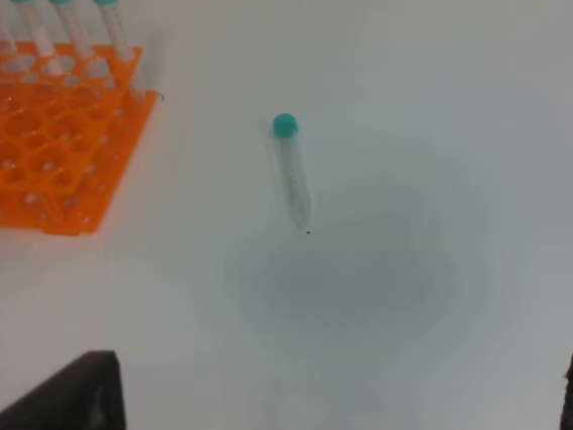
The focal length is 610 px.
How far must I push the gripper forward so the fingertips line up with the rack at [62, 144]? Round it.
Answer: 36 centimeters.
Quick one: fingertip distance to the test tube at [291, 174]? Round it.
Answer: 40 centimeters.
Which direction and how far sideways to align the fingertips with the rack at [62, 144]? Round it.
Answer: Left 19 centimeters.
